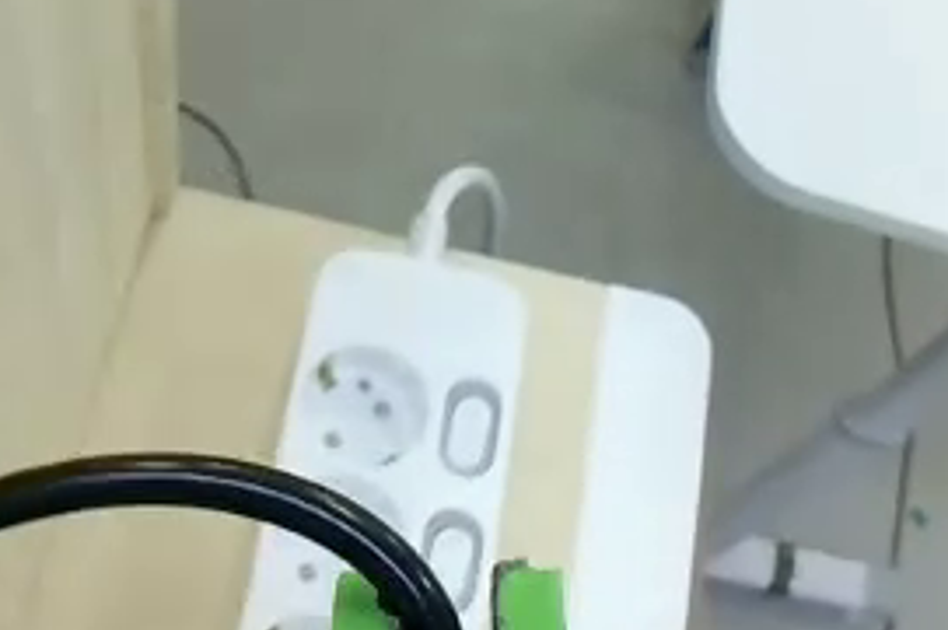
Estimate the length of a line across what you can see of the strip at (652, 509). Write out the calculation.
Actual size ≈ 4.0 cm
Edge pixels: (582, 502), (697, 514)
Size in the image = √((697 - 582)² + (514 - 502)²) = 116 px
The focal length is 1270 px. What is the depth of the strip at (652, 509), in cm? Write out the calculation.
Distance = focal length · actual size / size in the image = 1270 · 4.0 / 116 = 43.8 cm
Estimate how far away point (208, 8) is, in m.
1.624
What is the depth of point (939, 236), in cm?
57.4
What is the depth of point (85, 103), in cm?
30.7
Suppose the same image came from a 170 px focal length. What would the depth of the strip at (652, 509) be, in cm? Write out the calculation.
Distance = focal length · actual size / size in the image = 170 · 4.0 / 116 = 5.9 cm
